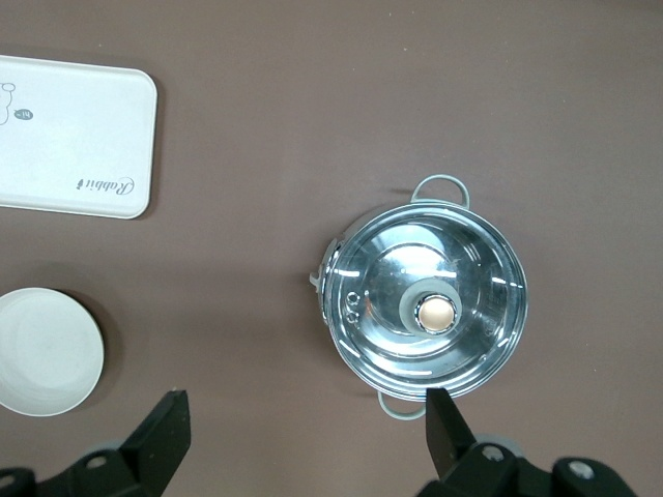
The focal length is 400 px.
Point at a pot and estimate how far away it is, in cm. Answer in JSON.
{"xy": [426, 312], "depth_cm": 42.1}
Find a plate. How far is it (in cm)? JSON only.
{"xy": [44, 352], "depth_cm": 61.8}
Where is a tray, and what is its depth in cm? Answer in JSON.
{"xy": [73, 151], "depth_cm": 59.9}
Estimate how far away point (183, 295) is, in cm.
61.5
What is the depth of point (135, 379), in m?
0.625
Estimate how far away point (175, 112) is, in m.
0.597
